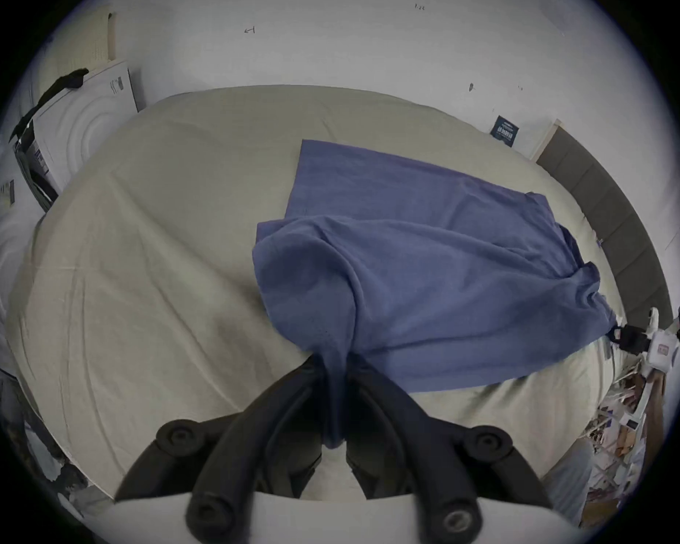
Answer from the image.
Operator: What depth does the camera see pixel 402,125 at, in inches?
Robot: 16.0 inches
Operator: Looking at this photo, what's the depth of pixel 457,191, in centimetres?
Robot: 27.1 centimetres
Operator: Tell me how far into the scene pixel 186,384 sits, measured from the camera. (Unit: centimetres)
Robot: 11.2 centimetres
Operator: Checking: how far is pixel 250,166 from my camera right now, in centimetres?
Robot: 23.5 centimetres
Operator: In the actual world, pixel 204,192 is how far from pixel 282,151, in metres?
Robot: 0.127 metres
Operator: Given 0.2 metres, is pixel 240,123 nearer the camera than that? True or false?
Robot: False
